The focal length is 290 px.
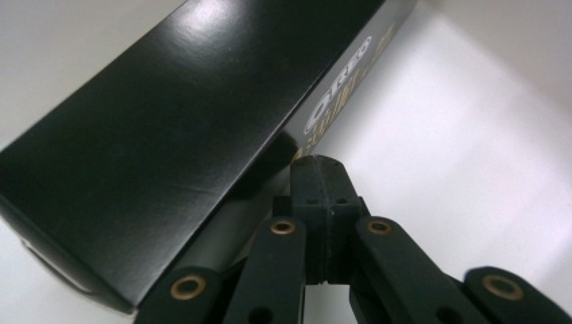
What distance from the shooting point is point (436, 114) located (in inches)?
5.55

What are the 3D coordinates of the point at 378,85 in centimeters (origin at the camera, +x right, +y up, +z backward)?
(4.6, 3.8, -14.5)

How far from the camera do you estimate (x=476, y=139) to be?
0.137 metres

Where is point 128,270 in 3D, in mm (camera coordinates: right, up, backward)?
(-34, -23, -63)

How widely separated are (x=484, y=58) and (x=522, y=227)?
8.8 cm

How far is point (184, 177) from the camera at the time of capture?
0.077 m

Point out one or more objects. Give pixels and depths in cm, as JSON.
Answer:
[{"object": "pale bin floor", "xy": [458, 147], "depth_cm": 13.5}, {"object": "box", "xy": [176, 135], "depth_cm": 8.1}]

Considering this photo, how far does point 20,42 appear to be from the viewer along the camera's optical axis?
0.451 ft

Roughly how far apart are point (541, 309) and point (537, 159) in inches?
4.49

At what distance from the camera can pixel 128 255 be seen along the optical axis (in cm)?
6.7

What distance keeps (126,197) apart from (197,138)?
0.023 metres

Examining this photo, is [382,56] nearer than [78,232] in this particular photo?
No

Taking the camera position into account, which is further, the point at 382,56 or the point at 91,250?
the point at 382,56

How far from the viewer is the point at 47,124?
0.252ft

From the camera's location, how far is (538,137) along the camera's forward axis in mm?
139

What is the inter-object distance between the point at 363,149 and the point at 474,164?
5.1 cm

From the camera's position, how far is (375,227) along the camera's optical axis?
0.072 meters
